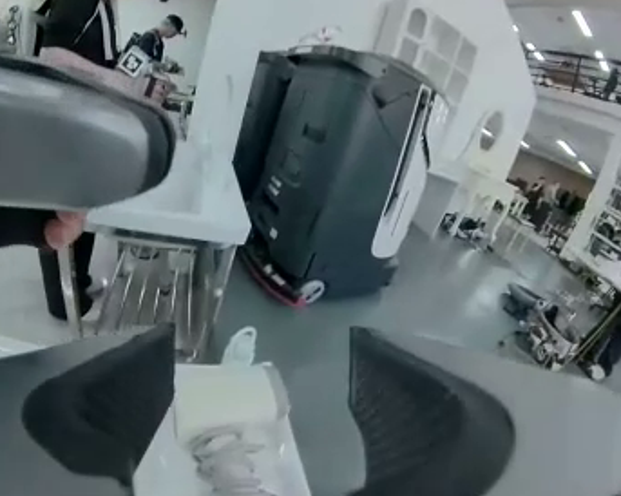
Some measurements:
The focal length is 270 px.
**Find the difference in distance from the camera, the spot at (194, 257) versus the white hair dryer at (225, 404). [cm] Round it.**
113

**Compared with the spot at (58, 4), is the spot at (399, 239) farther from the camera? Yes or no?**
yes

**Which one's nearer, the spot at (297, 236) or the spot at (89, 49)?**
spot at (89, 49)

**Estimate, in the real 3D scene, the distance from the white hair dryer at (225, 404) to the spot at (58, 4). [cm] Round it.**
96

